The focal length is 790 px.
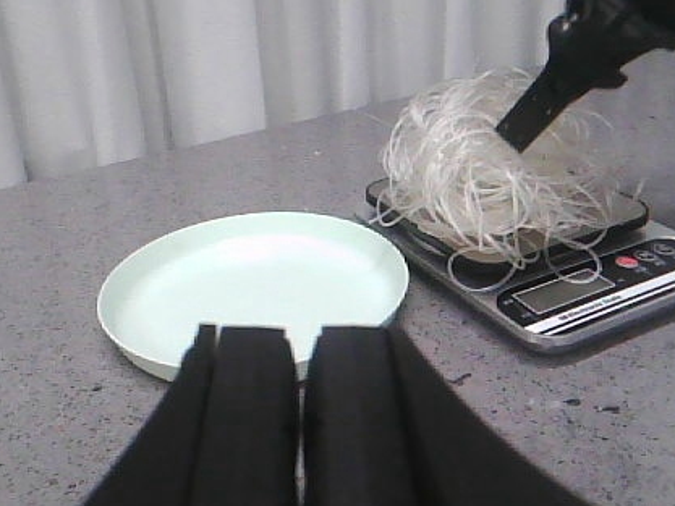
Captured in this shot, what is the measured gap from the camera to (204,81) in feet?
2.53

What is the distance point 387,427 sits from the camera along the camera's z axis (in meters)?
0.09

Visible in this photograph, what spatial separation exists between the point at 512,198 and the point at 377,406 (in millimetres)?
366

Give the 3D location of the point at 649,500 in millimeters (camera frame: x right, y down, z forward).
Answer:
(127, 100, 340)

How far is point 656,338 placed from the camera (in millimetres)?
436

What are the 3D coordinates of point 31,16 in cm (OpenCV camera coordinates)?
(-27.1, -20.9, 68.3)

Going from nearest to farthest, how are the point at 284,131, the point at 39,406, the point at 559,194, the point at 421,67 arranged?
the point at 39,406, the point at 559,194, the point at 284,131, the point at 421,67

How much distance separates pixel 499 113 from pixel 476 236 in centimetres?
7.6

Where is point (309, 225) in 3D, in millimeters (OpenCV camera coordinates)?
(-19, -19, 547)

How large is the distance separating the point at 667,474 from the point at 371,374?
292 millimetres

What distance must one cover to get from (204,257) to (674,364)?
0.955 ft

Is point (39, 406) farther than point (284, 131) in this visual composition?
No

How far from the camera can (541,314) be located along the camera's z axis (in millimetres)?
425

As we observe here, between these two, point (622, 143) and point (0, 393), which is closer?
point (0, 393)

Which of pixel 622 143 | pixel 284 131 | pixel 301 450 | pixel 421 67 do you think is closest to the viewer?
pixel 301 450

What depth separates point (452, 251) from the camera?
463 millimetres

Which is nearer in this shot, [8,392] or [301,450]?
[301,450]

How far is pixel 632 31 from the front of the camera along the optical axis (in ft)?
1.25

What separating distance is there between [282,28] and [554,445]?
564 millimetres

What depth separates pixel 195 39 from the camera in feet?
2.47

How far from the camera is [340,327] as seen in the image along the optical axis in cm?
11.6

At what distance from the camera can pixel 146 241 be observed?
23.03 inches

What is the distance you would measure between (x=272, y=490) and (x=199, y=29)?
0.72 meters
